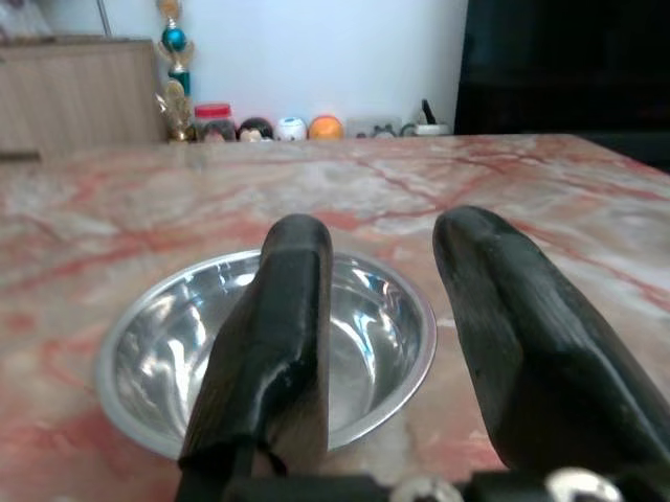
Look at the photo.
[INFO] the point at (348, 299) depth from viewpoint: 24 centimetres.
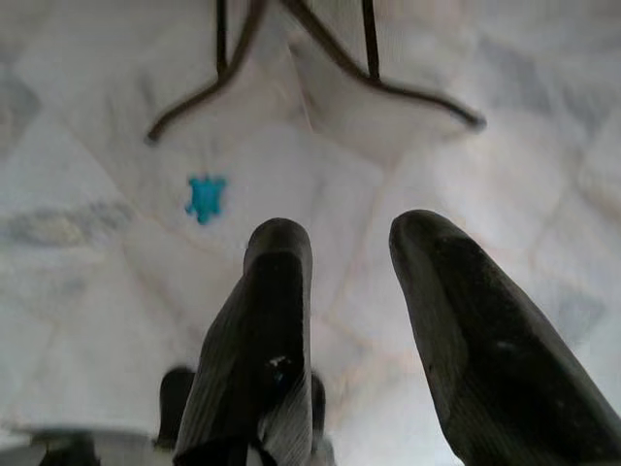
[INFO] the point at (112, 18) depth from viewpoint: 90 centimetres.
